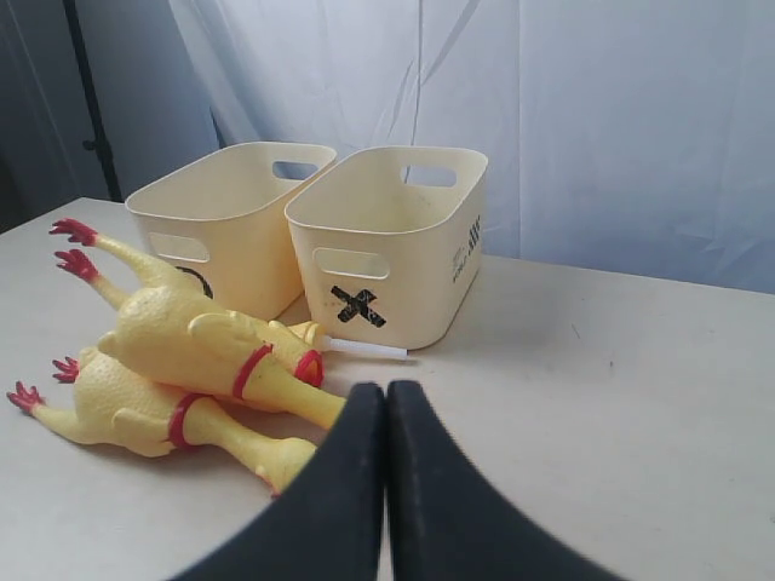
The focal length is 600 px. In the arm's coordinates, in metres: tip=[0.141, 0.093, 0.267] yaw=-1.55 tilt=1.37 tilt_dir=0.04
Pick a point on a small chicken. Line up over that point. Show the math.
Small chicken: pixel (138, 414)
Spot straight below the gripper: below the image
Gap right in the image: about -0.225 m
Gap up in the image: about 0.273 m
Image right, in the arm's axes = (cos(yaw), sin(yaw)) = (cos(-1.55), sin(-1.55)) = (0.021, -1.000)
Image up, in the arm's axes = (-sin(yaw), cos(yaw)) = (1.000, 0.021)
Move = gap right * image right + gap up * image up = -0.225 * (0.021, -1.000) + 0.273 * (1.000, 0.021) = (0.268, 0.231) m
Goal = tip + move = (0.141, 0.093) + (0.268, 0.231) = (0.409, 0.324) m
Length of the move = sqrt(0.268^2 + 0.231^2) = 0.354 m
Lined up already (within 0.02 m)? 0.354 >= 0.02, so no
